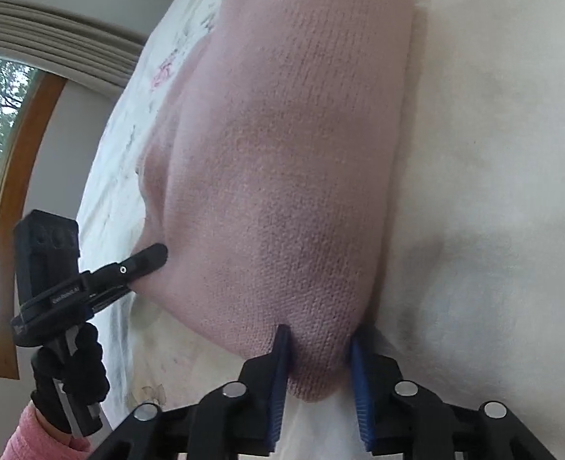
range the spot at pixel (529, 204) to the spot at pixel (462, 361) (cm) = 5.9
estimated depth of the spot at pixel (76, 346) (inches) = 8.3
